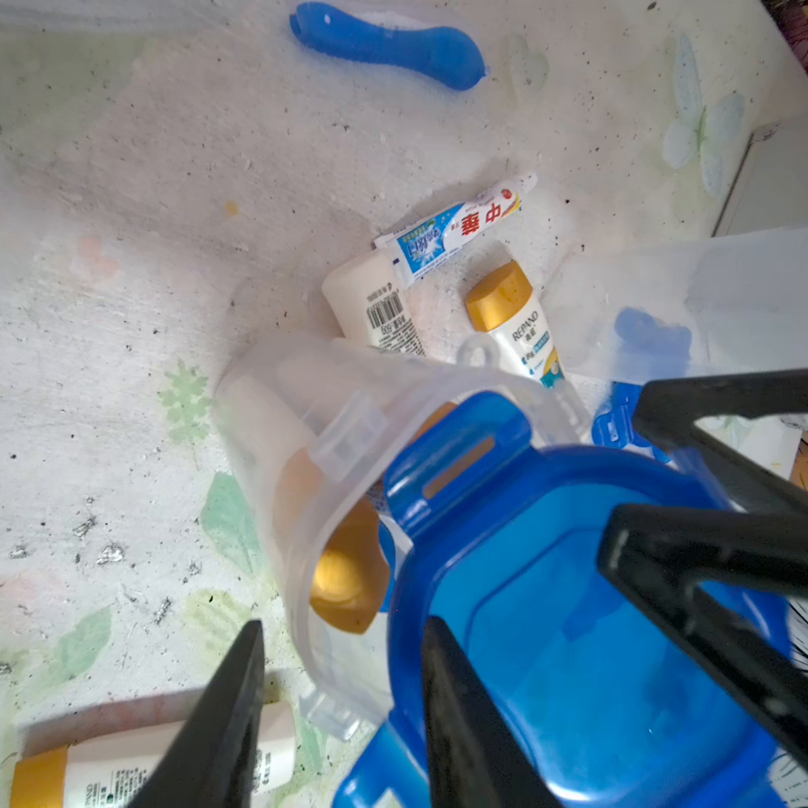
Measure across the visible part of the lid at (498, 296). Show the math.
Physical span: about 3.8 cm
Edge pixels: (470, 318), (525, 276)
Apparent span = sqrt((525 - 470)^2 + (318 - 276)^2) = 69 px
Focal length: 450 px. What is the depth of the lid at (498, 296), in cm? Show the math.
Distance from the camera = focal length * physical span / apparent span = 450 * 3.8 / 69 = 24.8 cm
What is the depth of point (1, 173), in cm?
15.9
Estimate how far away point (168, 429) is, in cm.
19.5
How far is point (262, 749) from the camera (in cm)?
21.2
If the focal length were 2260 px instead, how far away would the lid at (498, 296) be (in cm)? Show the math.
Distance from the camera = focal length * physical span / apparent span = 2260 * 3.8 / 69 = 124.5 cm
